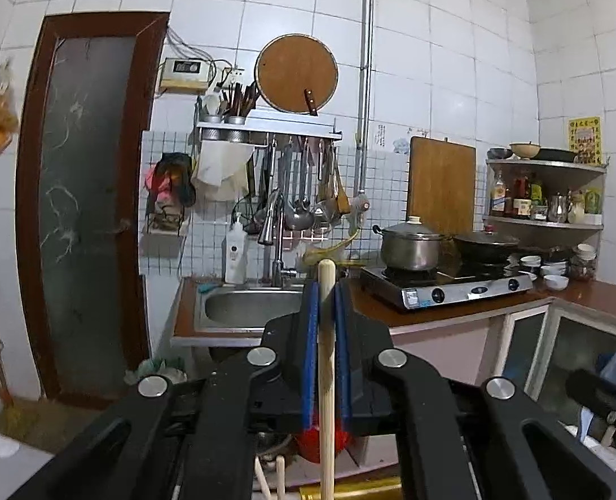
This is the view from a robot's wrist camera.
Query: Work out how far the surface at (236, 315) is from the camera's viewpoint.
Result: The camera is 1.073 meters from the surface at (236, 315).
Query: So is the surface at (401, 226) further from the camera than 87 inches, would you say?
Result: no
